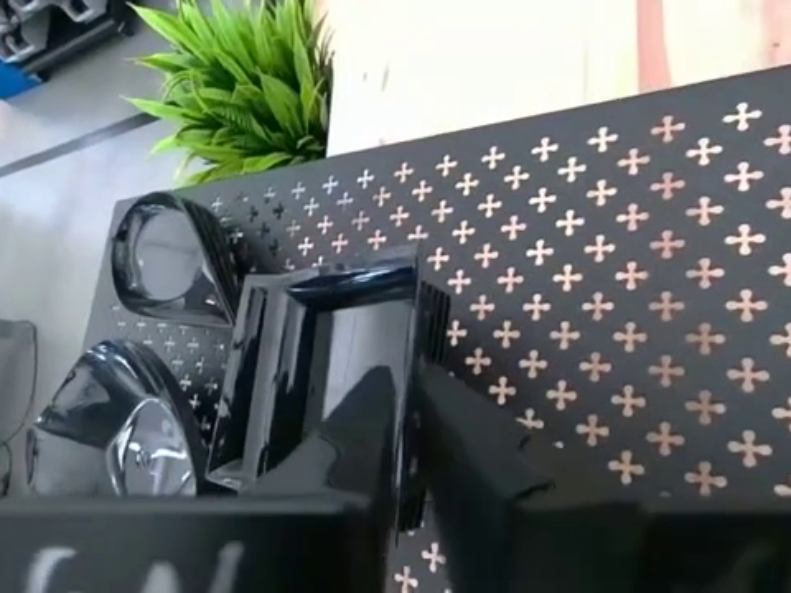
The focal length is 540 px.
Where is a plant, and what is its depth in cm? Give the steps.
Location: (244, 66)
Opposite edges: (162, 92), (330, 92)
Size in pixels = 330 − 162 = 168 px
True size ≈ 8.8 cm
Distance from the camera = focal length × true size / size in pixels = 540 × 8.8 / 168 = 28.3 cm
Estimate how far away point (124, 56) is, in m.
2.530
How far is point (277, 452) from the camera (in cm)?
12.6
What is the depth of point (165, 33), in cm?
26.3
